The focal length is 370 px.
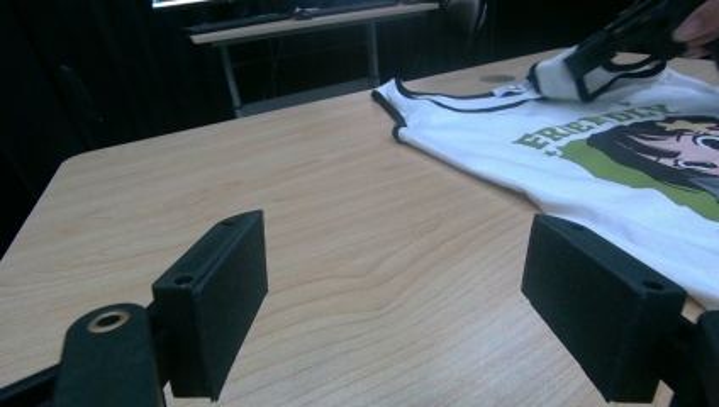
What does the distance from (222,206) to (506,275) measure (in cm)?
20.3

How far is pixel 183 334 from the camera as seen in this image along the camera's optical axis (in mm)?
66

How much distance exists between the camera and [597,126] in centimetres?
33.1

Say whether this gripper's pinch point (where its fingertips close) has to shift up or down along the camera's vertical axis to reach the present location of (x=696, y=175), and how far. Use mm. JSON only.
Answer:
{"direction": "up", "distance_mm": 27}

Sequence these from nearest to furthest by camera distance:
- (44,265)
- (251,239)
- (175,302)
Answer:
1. (175,302)
2. (251,239)
3. (44,265)

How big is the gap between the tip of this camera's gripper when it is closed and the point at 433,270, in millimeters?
90

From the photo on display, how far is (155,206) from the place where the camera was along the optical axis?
0.29 metres

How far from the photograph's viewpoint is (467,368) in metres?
0.14

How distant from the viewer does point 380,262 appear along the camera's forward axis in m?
0.20

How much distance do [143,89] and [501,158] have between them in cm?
178.4

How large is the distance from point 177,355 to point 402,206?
19.8 centimetres

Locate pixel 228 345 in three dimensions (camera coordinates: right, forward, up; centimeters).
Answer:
(-2.7, 7.6, -2.9)

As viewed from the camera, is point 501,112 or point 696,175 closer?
point 696,175

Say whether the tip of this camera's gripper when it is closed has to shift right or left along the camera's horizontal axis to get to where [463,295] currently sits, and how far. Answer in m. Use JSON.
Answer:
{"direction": "right", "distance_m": 0.041}

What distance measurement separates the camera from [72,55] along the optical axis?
56.20 inches

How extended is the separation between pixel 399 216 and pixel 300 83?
1.89 m

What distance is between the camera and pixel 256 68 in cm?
188.7

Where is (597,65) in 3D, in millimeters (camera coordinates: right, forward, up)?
(224, 343, 130)

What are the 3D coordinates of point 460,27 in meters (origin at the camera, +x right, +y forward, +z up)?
(0.364, 1.322, 0.635)

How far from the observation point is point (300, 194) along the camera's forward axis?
0.28 meters

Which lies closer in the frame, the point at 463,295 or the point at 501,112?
the point at 463,295

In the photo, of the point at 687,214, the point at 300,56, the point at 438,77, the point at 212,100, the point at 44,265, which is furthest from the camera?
the point at 300,56

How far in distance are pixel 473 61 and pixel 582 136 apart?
1.37 m

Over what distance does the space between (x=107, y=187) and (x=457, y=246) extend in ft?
1.02

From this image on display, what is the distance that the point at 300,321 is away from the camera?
6.84 inches

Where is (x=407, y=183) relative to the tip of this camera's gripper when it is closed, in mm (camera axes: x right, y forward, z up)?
(27, 166, 23)

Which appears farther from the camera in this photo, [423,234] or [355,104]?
[355,104]
